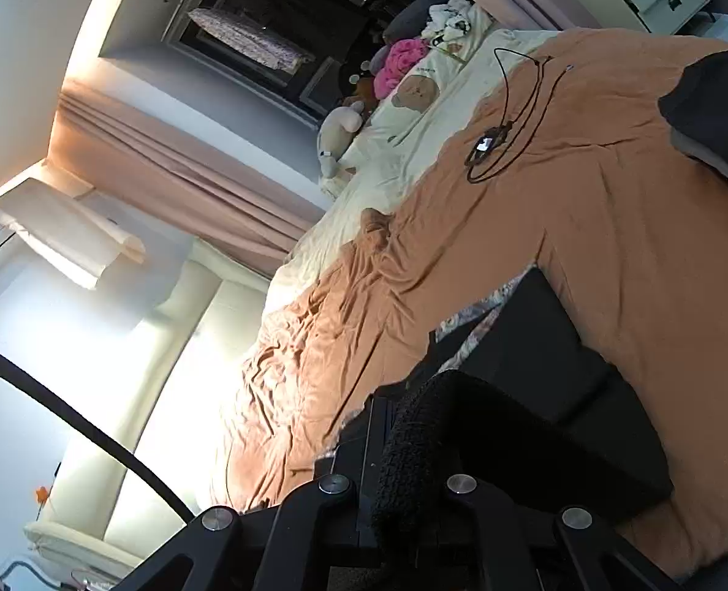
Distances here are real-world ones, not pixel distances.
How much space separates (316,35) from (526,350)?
7.063 feet

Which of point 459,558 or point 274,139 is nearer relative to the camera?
point 459,558

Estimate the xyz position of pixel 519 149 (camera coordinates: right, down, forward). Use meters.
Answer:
(0.263, -0.256, 0.590)

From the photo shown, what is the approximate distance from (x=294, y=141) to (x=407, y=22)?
3.455 feet

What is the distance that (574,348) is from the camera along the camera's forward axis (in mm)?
301

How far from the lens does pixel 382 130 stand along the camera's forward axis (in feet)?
5.512

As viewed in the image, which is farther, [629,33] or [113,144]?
[113,144]

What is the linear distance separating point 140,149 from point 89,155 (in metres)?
0.389

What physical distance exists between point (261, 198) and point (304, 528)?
2177 millimetres

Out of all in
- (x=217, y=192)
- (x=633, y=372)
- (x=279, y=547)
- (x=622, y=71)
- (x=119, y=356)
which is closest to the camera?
(x=279, y=547)

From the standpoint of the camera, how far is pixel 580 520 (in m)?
0.061

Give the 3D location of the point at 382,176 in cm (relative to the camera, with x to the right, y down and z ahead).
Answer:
(6.6, -47.0, 147.1)

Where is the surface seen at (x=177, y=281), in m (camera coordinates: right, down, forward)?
(-1.010, -0.082, 1.903)

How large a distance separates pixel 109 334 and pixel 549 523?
6.192ft

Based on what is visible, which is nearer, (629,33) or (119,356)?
(629,33)

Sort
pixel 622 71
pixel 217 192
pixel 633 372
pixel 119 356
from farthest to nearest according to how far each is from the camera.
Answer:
1. pixel 217 192
2. pixel 119 356
3. pixel 622 71
4. pixel 633 372

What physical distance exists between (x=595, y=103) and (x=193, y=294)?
194.8 centimetres

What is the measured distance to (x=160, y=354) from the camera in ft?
5.240

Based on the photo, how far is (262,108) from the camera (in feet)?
7.769

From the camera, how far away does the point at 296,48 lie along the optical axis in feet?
6.094

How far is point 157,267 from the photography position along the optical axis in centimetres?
188.4

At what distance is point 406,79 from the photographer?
1518 mm

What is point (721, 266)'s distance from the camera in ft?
0.659
